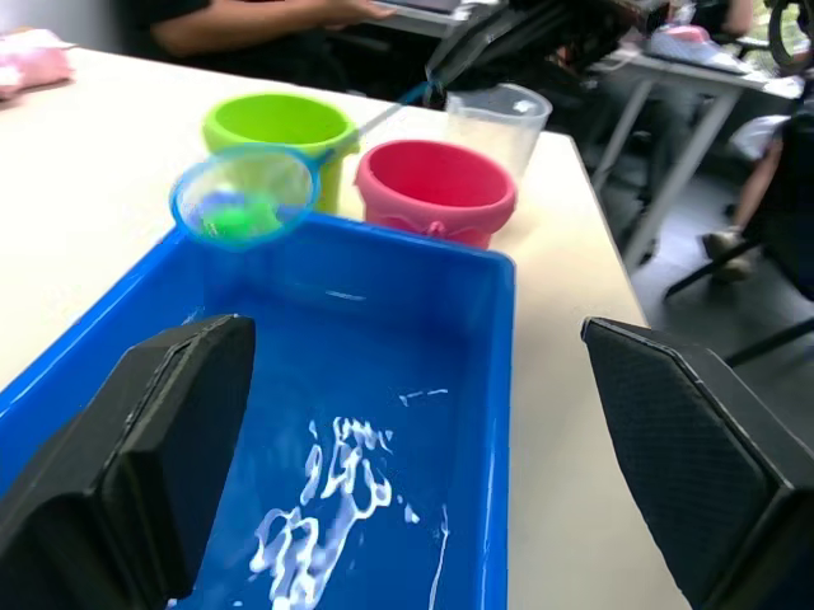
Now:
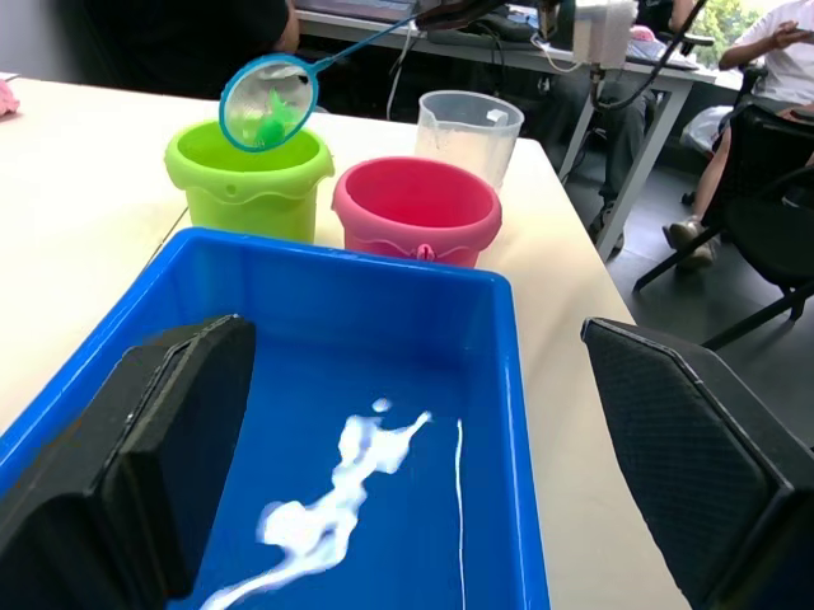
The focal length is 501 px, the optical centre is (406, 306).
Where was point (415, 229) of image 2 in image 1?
[429, 207]
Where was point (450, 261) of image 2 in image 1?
[461, 240]
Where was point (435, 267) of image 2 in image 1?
[445, 244]
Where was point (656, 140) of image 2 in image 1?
[699, 146]
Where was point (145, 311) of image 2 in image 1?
[170, 264]
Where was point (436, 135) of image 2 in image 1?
[462, 121]
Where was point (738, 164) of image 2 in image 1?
[784, 177]
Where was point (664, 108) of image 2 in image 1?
[709, 113]
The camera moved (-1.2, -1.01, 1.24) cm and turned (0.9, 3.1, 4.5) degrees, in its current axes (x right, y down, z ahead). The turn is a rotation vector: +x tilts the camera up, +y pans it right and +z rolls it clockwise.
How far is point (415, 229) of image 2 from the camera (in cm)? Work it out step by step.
Same point in image 1: (429, 207)
Lens distortion: small
With the camera's turn undone = (429, 207) rotated by (-0.9, -3.1, -4.5) degrees = (394, 215)
Shift in x = 394 - 415 = -21 px
Pixels from centre = 394 - 406 = -12 px
Depth = (focal length × move right - pixels from centre × move ahead) / shift = (501 × (-1.2) - (-12) × 1.24) / (-21) = (-601.2 - (-14.88)) / (-21) = -586.32 / (-21) = 27.9 cm
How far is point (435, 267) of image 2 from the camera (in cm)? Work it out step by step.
Same point in image 1: (445, 244)
Lens distortion: small
With the camera's turn undone = (445, 244) rotated by (-0.9, -3.1, -4.5) degrees = (413, 250)
Shift in x = 413 - 435 = -22 px
Pixels from centre = 413 - 406 = 7 px
Depth = (focal length × move right - pixels from centre × move ahead) / shift = (501 × (-1.2) - 7 × 1.24) / (-22) = (-601.2 - 8.68) / (-22) = -609.88 / (-22) = 27.7 cm
